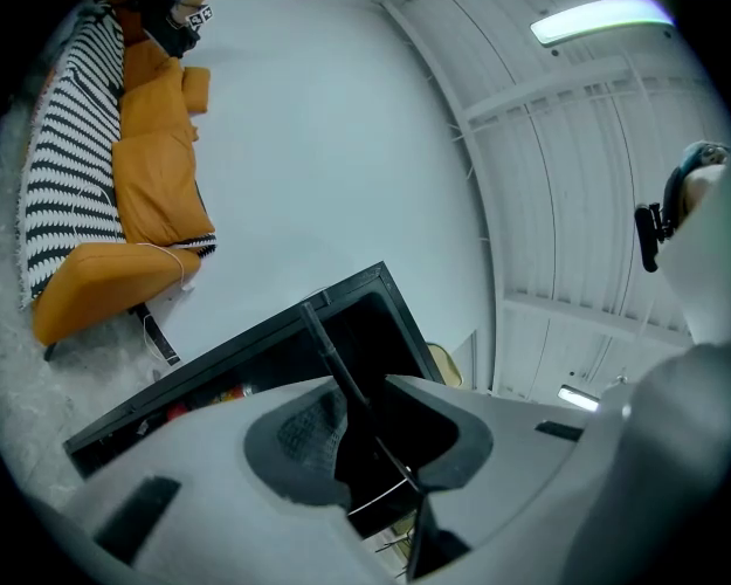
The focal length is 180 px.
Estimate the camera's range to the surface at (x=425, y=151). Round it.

114 centimeters.

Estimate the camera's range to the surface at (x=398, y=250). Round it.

114 centimeters.

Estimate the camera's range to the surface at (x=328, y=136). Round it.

82 centimeters.

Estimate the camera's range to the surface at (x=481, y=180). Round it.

133 centimeters.

